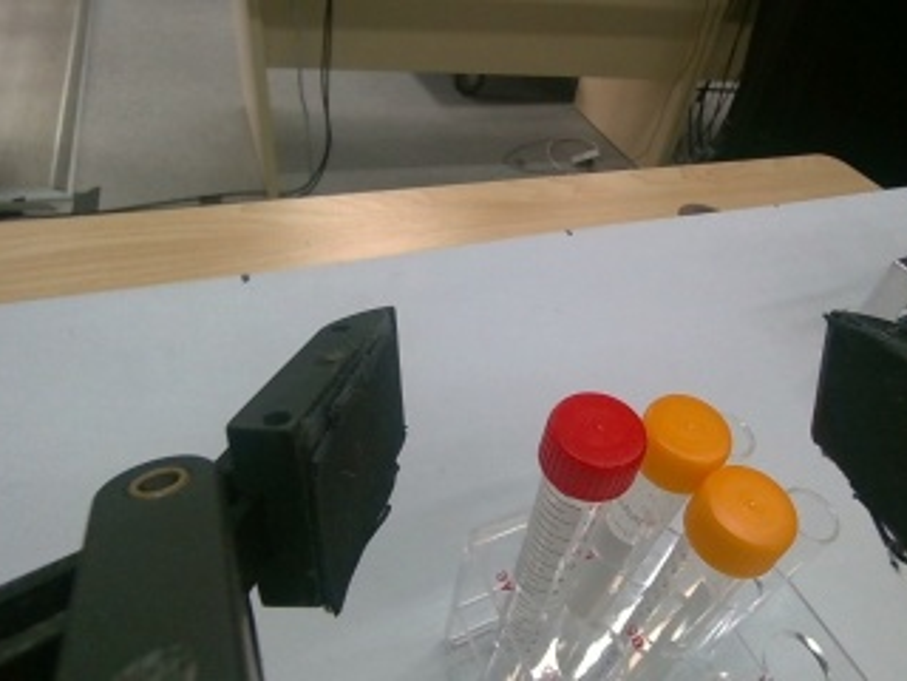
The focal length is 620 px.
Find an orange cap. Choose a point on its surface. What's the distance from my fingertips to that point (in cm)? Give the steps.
Where the fingertips would meet: pixel (601, 351), depth ≈ 11.2 cm
Orange cap: pixel (741, 515), depth ≈ 12.2 cm
Ahead = object depth - fingertip depth = 12.2 - 11.2 = 1.0 cm
Right of the fingertips ≈ 2.9 cm
Down from the fingertips ≈ 3.3 cm
Straight-line distance = √(ahead² + right² + down²) = √(1.0² + 2.9² + 3.3²) = 4.5 cm
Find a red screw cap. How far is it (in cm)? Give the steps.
Position in the image: (593, 435)
Edges: (575, 498), (608, 398)
Apparent span = √((608 - 575)² + (498 - 398)²) = 105 px
Actual span ≈ 2.1 cm
Distance from the camera = focal length · actual span / apparent span = 620 · 2.1 / 105 = 12.4 cm
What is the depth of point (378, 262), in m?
0.351
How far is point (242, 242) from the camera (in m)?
0.372
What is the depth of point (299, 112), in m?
1.919
